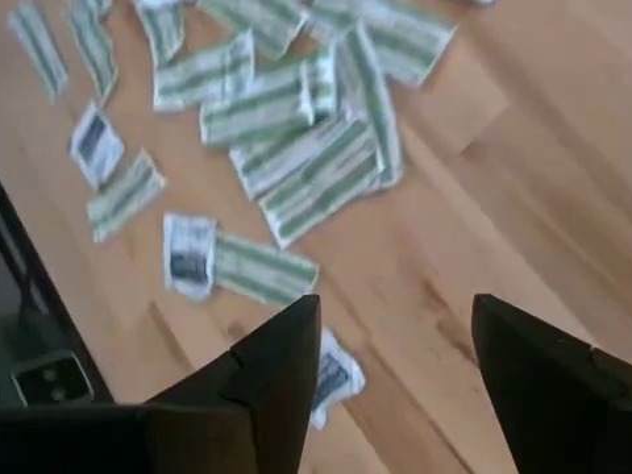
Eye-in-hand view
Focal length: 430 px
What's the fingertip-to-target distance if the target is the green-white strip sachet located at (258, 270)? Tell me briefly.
The green-white strip sachet located at (258, 270) sits 0.17 m from the gripper's fingertips.

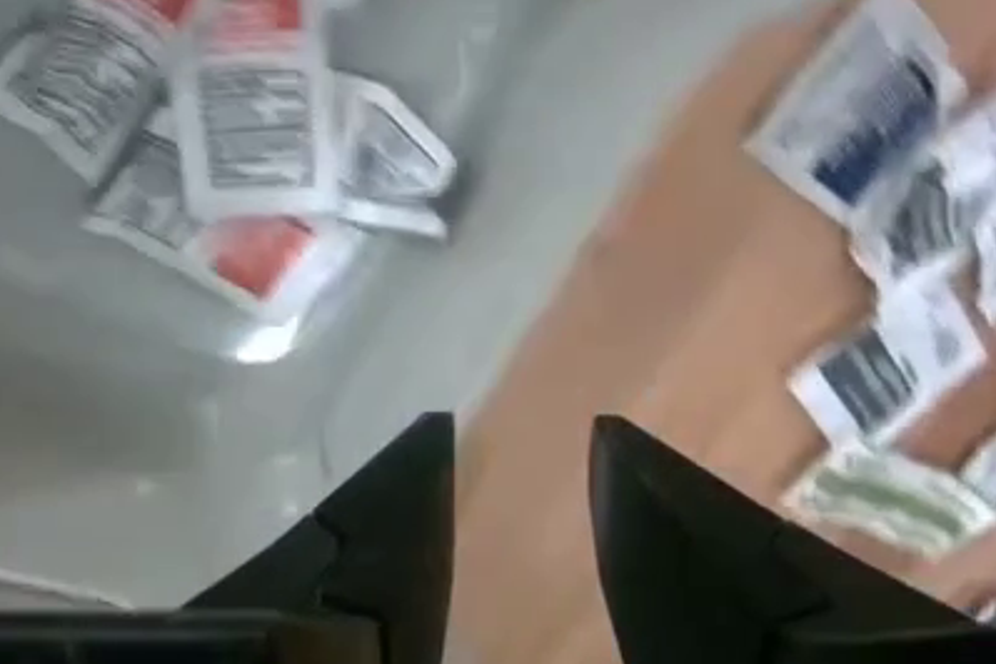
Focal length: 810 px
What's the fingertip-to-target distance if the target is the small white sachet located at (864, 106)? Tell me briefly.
The small white sachet located at (864, 106) sits 0.15 m from the gripper's fingertips.

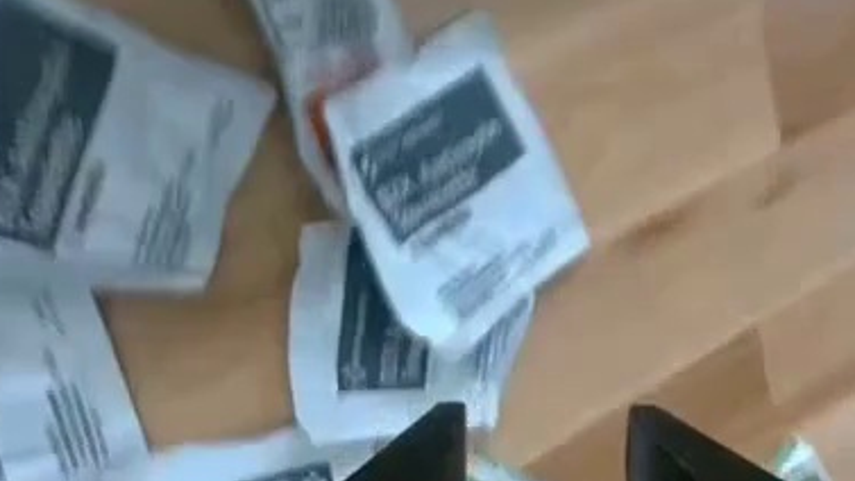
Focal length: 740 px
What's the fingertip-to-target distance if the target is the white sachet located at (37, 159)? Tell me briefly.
The white sachet located at (37, 159) sits 0.09 m from the gripper's fingertips.

